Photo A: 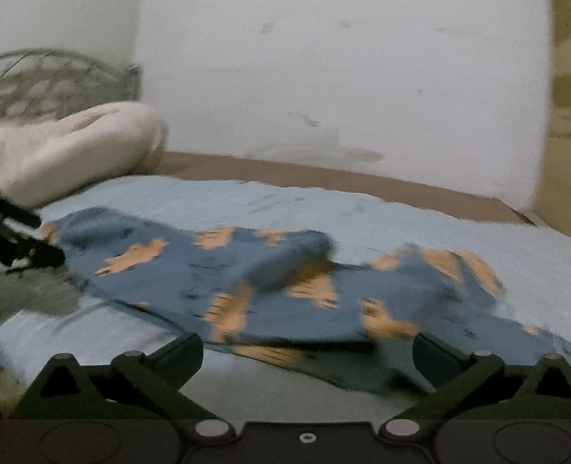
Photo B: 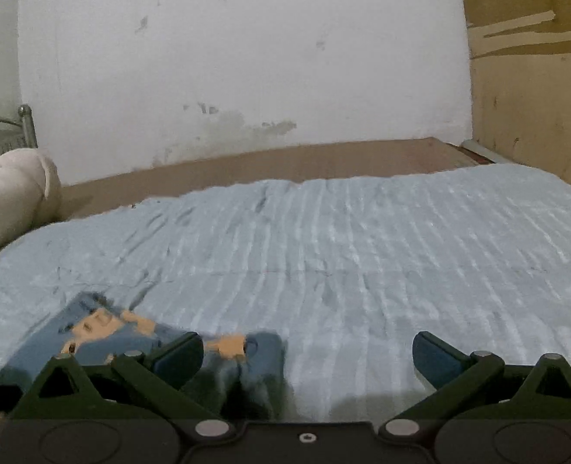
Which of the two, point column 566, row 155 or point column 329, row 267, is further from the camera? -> point column 566, row 155
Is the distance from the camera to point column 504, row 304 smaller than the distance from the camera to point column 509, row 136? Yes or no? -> Yes
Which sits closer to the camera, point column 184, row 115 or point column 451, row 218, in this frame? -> point column 451, row 218
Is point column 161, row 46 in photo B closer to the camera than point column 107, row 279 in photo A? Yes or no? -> No
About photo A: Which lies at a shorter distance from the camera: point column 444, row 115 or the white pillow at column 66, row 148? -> white pillow at column 66, row 148
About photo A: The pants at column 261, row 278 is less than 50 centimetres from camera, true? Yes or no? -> Yes
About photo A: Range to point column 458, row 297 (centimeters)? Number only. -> 27.1
